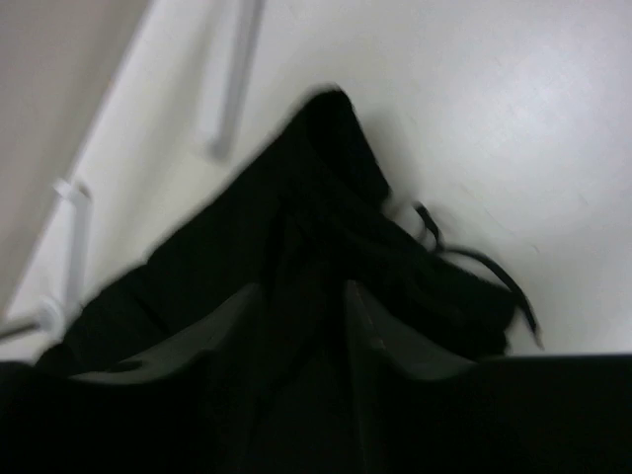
Input: Estimate the distance between the fingertips and the thin black drawstring located at [493, 266].
Output: The distance from the fingertips to the thin black drawstring located at [493, 266] is 0.159 meters.
